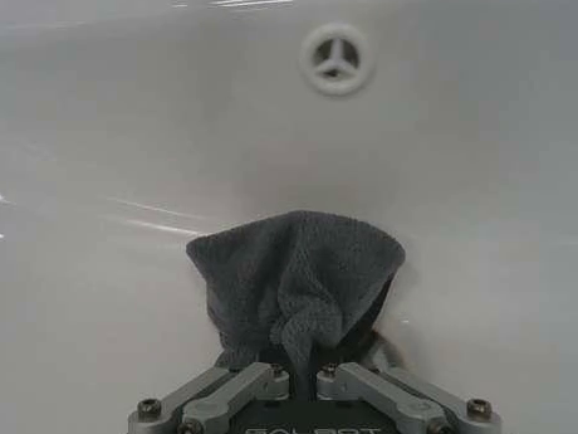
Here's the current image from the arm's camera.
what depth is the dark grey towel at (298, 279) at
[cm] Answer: Approximately 18.3 cm.
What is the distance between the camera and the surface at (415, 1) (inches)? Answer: It's roughly 7.1 in from the lens.
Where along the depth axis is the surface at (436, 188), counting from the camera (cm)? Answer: Approximately 21.4 cm.
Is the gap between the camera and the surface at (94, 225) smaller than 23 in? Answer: Yes
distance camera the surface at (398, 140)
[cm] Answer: I'd estimate 21.0 cm.
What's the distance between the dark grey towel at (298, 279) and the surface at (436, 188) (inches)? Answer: That's roughly 3.0 in.
